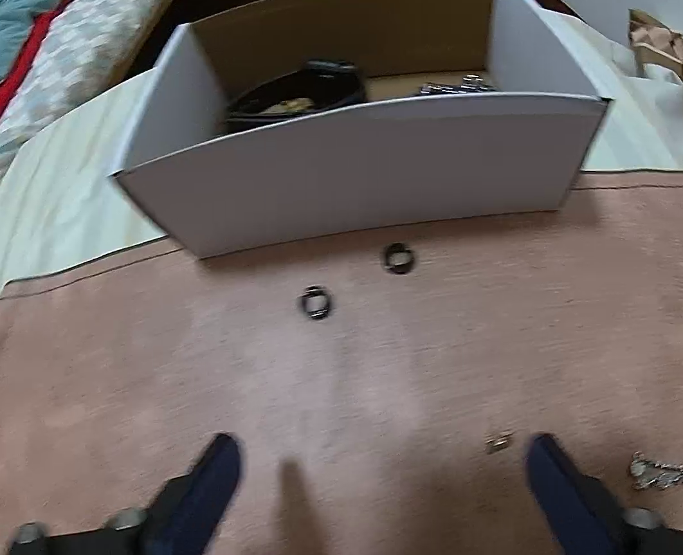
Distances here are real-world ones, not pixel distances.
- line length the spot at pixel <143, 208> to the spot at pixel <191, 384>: 7.8cm.
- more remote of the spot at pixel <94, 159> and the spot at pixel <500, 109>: The spot at pixel <94, 159>.
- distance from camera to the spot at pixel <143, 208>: 14.6cm.
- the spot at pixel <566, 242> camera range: 15.9cm.
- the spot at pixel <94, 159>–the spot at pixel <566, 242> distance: 31.8cm.
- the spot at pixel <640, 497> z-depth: 10.5cm.
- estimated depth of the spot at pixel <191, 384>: 16.2cm.
